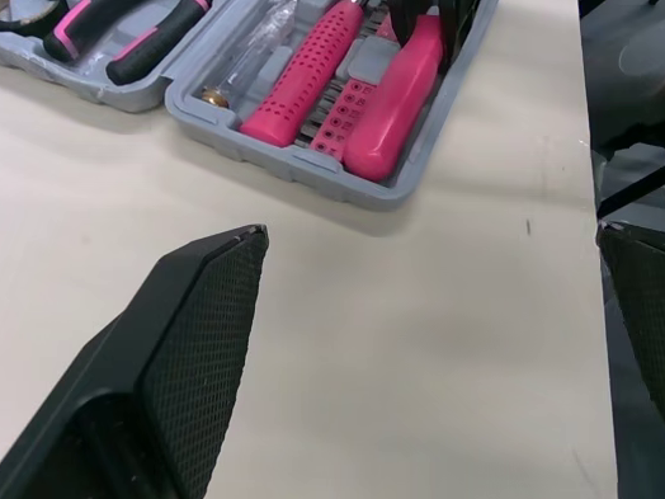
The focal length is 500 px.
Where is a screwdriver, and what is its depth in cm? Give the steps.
Position in the image: (277, 121)
Edges: (305, 39), (339, 64)
Size in pixels = √((339 − 305)² + (64 − 39)²) = 42 px
True size ≈ 2.0 cm
Distance = focal length × true size ÷ size in pixels = 500 × 2.0 ÷ 42 = 23.8 cm
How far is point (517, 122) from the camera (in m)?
0.26
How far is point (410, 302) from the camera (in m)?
0.20
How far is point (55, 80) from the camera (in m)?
0.23
